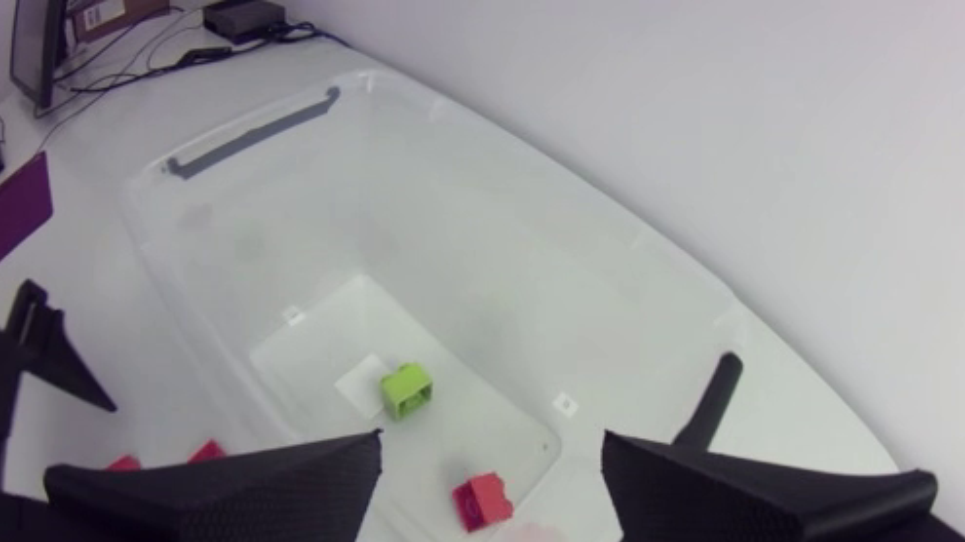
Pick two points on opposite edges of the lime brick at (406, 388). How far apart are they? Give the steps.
Real size: about 3.8 cm
Endpoints: (383, 404), (428, 374)
Size in pixels = sqrt((428 - 383)^2 + (404 - 374)^2) = 54 px
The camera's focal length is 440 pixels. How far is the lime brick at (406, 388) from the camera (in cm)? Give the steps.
Depth = focal length * real size / size in pixels = 440 * 3.8 / 54 = 31.0 cm
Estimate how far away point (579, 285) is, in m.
0.241
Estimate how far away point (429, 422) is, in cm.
31.3
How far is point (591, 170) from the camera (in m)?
0.526
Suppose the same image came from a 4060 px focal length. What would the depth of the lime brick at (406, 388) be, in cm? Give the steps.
Depth = focal length * real size / size in pixels = 4060 * 3.8 / 54 = 285.7 cm
